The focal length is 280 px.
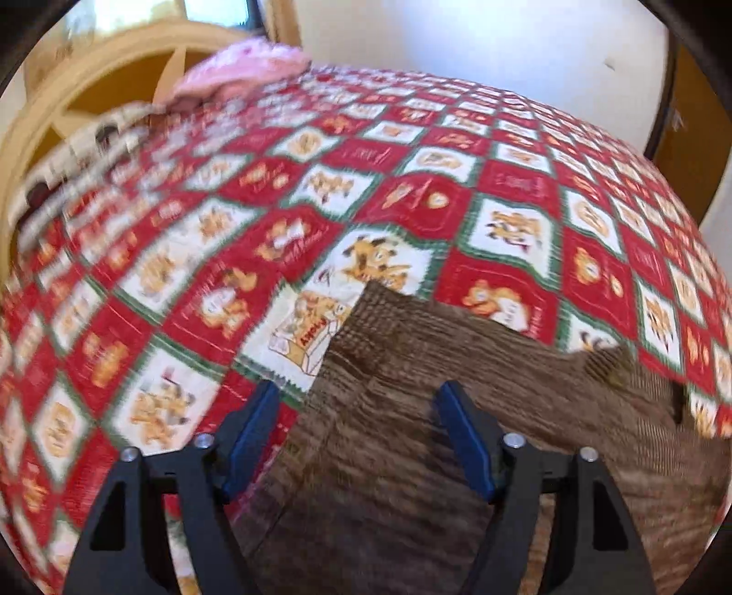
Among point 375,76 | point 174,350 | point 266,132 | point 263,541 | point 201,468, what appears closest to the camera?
point 201,468

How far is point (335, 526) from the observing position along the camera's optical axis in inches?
3.92

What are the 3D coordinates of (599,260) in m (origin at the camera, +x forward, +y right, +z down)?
(0.168, 0.190, -0.049)

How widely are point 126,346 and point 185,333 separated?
0.058m

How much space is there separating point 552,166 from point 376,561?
39.9cm

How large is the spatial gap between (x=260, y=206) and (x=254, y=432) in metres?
0.209

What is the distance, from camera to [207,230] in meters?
0.218

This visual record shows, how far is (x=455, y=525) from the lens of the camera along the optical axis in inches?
3.71

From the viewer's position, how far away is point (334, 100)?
416 mm

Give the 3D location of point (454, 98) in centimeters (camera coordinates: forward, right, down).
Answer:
(41.7, 18.2, -44.1)

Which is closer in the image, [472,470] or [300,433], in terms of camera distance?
[472,470]

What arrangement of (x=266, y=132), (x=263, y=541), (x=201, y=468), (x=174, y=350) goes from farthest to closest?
1. (x=266, y=132)
2. (x=174, y=350)
3. (x=263, y=541)
4. (x=201, y=468)

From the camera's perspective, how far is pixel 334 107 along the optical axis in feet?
1.266

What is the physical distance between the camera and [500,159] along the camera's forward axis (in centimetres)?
25.7

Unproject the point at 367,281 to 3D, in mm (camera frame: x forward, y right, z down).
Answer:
(173, 2, -24)

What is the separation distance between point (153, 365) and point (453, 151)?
0.347 metres

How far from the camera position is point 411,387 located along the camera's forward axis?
0.131 m

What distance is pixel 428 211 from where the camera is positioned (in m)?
0.210

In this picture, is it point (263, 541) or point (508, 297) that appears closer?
point (263, 541)

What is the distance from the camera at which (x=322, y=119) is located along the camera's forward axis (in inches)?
13.87

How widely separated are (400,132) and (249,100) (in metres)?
0.487

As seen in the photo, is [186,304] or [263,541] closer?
[263,541]

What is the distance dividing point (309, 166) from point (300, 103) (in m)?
0.314
